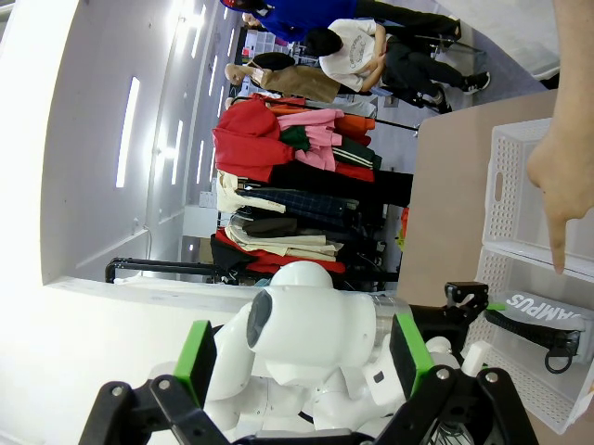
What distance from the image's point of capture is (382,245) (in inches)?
123.88

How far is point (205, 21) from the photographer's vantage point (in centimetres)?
466.9

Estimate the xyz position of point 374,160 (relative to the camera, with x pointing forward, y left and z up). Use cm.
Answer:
(192.5, -44.9, 39.8)

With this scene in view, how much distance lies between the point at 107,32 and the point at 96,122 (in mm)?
706

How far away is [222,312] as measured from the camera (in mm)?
1793

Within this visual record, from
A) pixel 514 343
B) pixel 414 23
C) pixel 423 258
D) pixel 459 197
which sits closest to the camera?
pixel 514 343

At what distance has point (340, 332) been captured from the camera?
0.336 m

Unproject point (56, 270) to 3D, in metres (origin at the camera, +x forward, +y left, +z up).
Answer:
(1.796, 1.578, -0.272)

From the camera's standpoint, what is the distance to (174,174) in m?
4.801

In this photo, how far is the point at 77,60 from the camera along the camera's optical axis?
5.412ft

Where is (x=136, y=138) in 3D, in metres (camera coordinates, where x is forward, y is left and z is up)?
(3.126, 1.659, 0.928)

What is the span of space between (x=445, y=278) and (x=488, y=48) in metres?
1.714

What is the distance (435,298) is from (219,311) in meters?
1.315

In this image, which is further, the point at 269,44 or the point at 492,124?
the point at 269,44

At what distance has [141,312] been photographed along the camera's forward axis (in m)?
1.731

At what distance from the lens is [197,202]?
593.3 centimetres

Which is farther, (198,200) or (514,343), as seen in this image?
(198,200)

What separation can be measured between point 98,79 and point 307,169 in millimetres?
1728

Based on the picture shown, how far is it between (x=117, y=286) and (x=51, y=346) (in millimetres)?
625

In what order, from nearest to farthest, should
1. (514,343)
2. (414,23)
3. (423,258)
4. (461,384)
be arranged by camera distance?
(461,384)
(514,343)
(423,258)
(414,23)

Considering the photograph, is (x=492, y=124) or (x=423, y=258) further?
(x=423, y=258)

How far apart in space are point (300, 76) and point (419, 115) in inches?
44.01

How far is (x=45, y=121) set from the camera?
148.2 cm
